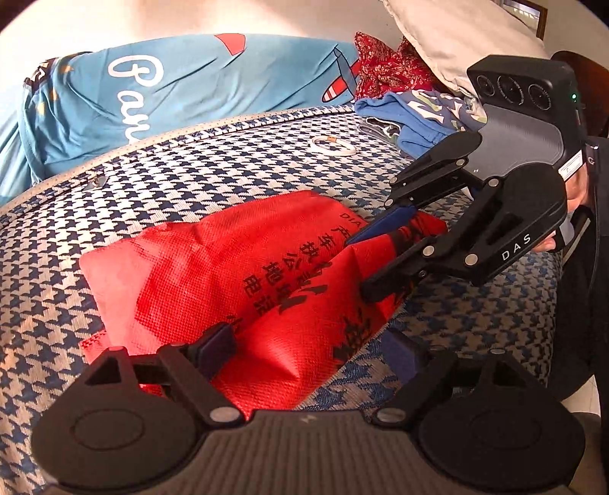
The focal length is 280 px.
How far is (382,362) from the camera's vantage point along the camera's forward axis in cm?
16.2

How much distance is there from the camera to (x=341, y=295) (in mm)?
153

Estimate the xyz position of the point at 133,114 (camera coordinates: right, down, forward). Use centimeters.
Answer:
(-23.2, -20.0, 28.3)

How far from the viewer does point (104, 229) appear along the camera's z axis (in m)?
0.202

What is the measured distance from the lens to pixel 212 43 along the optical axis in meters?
0.317

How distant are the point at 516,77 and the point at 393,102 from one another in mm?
348

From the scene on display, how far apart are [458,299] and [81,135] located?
44.9 centimetres

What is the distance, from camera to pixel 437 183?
176 millimetres

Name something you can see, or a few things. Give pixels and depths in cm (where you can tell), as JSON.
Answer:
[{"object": "blue-and-white houndstooth cover", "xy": [228, 167], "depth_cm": 29.3}, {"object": "red non-woven shopping bag", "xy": [213, 274], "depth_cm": 14.7}, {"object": "white coiled cable", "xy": [335, 146]}, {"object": "beige pillow", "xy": [456, 38]}, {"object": "teal printed shirt", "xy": [171, 88], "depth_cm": 30.6}]

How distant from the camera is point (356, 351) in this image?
0.153 metres

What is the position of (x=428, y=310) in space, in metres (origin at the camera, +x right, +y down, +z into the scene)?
(0.090, 0.034, 0.195)

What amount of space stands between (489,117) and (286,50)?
1.357ft

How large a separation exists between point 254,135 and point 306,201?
21.6cm

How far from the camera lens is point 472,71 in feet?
0.453

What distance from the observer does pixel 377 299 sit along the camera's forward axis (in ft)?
0.538

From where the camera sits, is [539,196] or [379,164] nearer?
[539,196]

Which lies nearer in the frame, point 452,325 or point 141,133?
point 452,325

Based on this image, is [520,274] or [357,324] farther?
[520,274]
